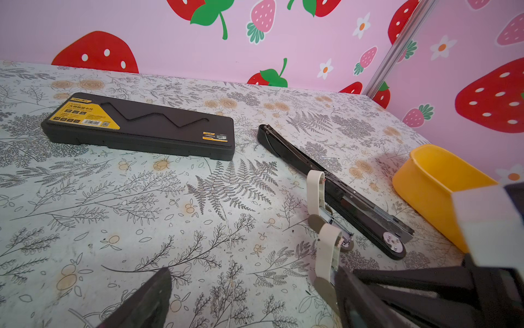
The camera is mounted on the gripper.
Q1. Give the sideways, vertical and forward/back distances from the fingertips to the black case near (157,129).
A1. Left: 143mm, up: 18mm, forward: 213mm.

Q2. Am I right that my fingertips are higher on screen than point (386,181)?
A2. No.

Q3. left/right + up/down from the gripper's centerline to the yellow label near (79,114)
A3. Left: 240mm, up: 41mm.

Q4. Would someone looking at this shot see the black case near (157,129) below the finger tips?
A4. No.

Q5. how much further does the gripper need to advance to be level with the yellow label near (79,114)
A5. 202mm.

